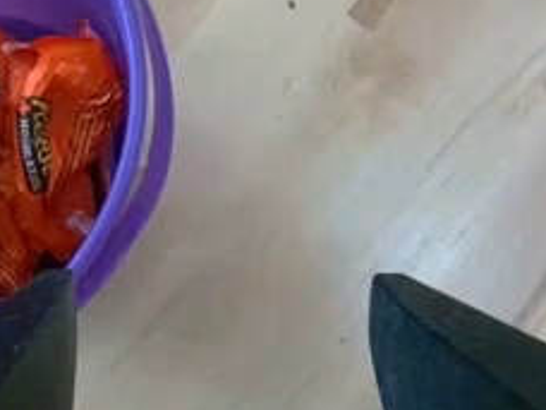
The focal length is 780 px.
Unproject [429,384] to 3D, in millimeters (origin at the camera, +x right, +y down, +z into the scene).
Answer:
(17, 20, 91)

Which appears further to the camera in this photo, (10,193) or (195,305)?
(195,305)

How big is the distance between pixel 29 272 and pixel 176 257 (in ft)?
0.200

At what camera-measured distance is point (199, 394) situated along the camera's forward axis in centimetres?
29.7

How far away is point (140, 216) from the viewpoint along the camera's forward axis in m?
0.201

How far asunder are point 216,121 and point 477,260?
111 mm

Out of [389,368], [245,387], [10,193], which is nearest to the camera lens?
[389,368]

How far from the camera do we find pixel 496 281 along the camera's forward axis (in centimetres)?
30.6

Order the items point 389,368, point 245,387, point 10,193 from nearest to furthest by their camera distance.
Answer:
1. point 389,368
2. point 10,193
3. point 245,387

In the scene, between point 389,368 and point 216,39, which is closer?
point 389,368

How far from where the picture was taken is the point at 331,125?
0.306 meters

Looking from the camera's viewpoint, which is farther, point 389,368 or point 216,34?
point 216,34

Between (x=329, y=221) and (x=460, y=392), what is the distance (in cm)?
22.0

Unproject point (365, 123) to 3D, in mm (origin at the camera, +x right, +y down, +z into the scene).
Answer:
(34, -32, 307)

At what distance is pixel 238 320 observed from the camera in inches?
11.79

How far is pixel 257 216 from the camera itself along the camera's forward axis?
30.2 centimetres

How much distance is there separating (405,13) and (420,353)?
0.782 feet

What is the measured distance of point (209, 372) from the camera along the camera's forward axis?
29.8 cm

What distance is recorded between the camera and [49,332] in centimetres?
8.4

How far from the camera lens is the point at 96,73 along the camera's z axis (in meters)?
0.237

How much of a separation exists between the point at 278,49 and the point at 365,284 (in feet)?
0.316

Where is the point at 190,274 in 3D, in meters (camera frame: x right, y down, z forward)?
(-0.033, 0.027, 0.299)

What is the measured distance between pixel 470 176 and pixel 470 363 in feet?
0.766
